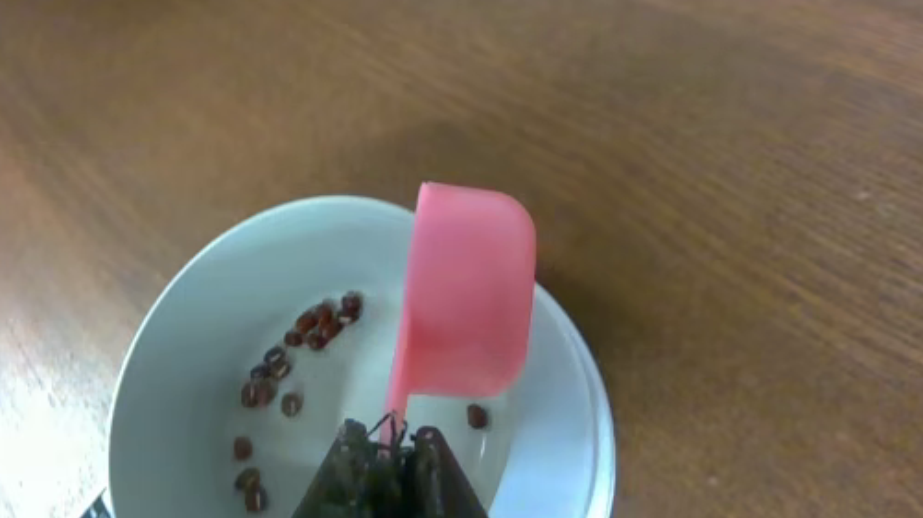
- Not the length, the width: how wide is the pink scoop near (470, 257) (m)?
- 0.024 m
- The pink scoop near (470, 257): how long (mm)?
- 40 mm
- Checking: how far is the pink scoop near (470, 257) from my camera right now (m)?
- 0.112 m
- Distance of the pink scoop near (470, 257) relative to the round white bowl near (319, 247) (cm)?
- 9.8 cm
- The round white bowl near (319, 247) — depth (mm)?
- 201 mm
